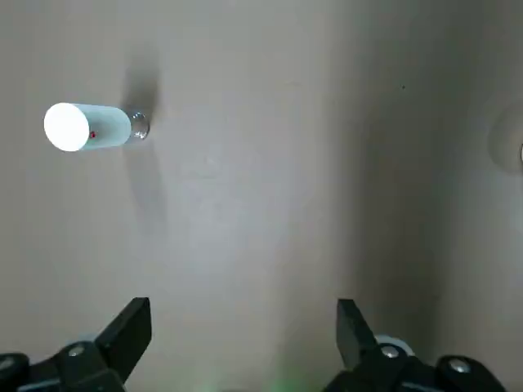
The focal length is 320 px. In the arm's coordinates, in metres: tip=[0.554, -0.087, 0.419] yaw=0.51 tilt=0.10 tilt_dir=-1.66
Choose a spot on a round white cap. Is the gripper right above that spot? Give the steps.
Round white cap: pixel (66, 124)
Where the gripper would land: (274, 181)
Error right in the image ≈ -0.249 m
Error up in the image ≈ 0.096 m
Image right, in the arm's axes = (cos(yaw), sin(yaw)) = (cos(0.51), sin(0.51)) = (0.873, 0.488)
Image up, in the arm's axes = (-sin(yaw), cos(yaw)) = (-0.488, 0.873)
Move = error right × image right + error up × image up = -0.249 × (0.873, 0.488) + 0.096 × (-0.488, 0.873) = (-0.264, -0.038) m
New position = tip + move = (0.554, -0.087) + (-0.264, -0.038) = (0.290, -0.125) m
Length of the move = √((-0.264)² + (-0.038)²) = 0.267 m
Lined up (within 0.02 m)? 0.267 ≥ 0.02, so no
